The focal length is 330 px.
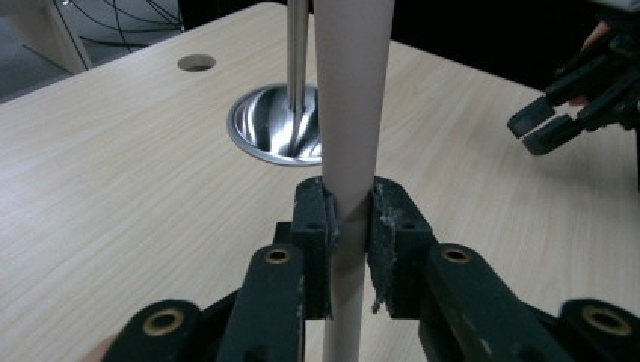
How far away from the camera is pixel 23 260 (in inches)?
9.08

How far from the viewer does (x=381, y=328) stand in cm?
22.1

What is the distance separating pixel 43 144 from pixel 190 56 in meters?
0.212

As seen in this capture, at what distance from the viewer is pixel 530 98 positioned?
446 mm

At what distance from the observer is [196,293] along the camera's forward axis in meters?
0.226

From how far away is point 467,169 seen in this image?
339 mm

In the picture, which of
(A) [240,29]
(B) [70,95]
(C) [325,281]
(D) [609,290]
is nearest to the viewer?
(C) [325,281]

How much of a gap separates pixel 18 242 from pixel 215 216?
14.0cm

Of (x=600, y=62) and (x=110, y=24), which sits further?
(x=110, y=24)

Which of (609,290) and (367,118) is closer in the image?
(367,118)

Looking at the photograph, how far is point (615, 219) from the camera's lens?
12.18 inches

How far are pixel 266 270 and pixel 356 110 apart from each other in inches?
1.68

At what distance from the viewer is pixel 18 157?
295 mm

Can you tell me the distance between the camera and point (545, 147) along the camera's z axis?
291 millimetres

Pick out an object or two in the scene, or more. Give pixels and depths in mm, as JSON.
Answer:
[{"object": "spoon", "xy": [298, 61], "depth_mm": 318}]

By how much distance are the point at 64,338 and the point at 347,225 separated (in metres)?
0.211

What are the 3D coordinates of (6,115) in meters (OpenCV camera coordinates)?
(-0.320, -0.067, 0.333)

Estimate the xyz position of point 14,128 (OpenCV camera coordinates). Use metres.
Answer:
(-0.300, -0.052, 0.320)
